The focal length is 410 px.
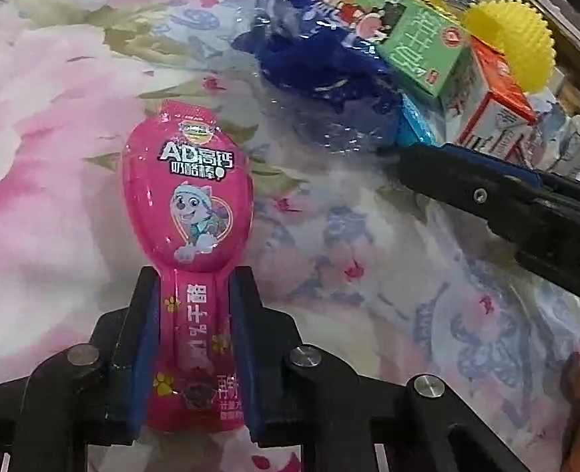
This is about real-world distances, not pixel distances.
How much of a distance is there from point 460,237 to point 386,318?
61 millimetres

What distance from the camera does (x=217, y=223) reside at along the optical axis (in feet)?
0.384

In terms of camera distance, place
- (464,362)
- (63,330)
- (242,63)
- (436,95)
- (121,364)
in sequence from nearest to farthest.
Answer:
1. (121,364)
2. (63,330)
3. (464,362)
4. (242,63)
5. (436,95)

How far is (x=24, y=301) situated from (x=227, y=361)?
0.061 metres

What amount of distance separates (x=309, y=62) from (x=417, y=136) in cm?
5.3

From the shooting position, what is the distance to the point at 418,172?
153 mm

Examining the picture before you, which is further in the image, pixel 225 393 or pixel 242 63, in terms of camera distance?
pixel 242 63

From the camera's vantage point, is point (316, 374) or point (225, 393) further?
point (225, 393)

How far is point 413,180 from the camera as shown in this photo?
15.6 cm

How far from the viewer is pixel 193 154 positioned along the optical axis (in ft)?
0.394

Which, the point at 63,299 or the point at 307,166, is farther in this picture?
the point at 307,166

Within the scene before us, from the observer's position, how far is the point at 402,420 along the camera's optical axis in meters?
0.075

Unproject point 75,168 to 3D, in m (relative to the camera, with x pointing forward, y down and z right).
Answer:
(0.129, -0.023, -0.075)

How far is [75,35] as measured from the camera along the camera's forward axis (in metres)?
0.168

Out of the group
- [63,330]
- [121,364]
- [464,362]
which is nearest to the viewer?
[121,364]

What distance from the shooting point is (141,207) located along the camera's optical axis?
0.111 m

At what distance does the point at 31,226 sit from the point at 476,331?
6.76 inches

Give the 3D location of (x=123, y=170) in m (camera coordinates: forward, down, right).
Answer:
(0.116, -0.019, -0.050)

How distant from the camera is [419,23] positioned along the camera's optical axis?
214mm

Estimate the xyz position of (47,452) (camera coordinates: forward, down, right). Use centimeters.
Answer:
(5.0, 3.6, -3.5)

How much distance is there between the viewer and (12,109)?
0.131 metres

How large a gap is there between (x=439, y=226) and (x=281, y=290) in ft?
0.274

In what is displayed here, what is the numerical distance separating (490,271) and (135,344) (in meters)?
0.158
